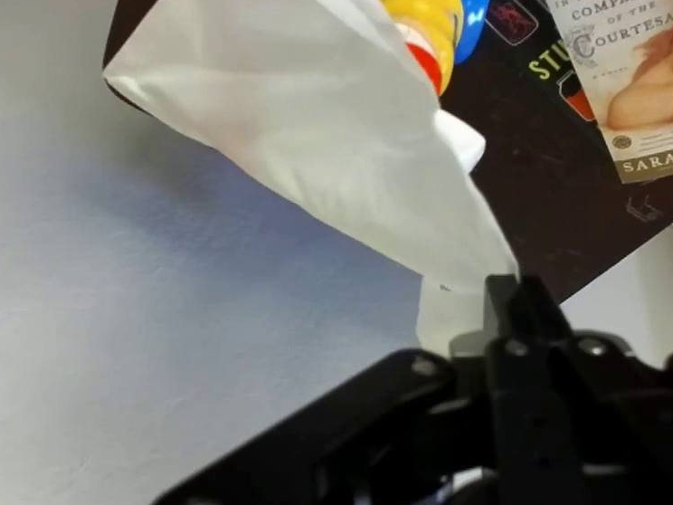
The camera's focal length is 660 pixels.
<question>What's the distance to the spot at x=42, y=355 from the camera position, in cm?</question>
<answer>~68.2 cm</answer>
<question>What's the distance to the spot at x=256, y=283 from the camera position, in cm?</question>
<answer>~84.5 cm</answer>
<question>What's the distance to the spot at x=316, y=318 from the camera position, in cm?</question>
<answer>~86.1 cm</answer>
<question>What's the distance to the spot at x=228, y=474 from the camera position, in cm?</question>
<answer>~9.5 cm</answer>
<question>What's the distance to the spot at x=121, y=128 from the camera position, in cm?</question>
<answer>~87.9 cm</answer>
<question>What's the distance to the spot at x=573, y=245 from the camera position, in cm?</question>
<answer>~60.9 cm</answer>
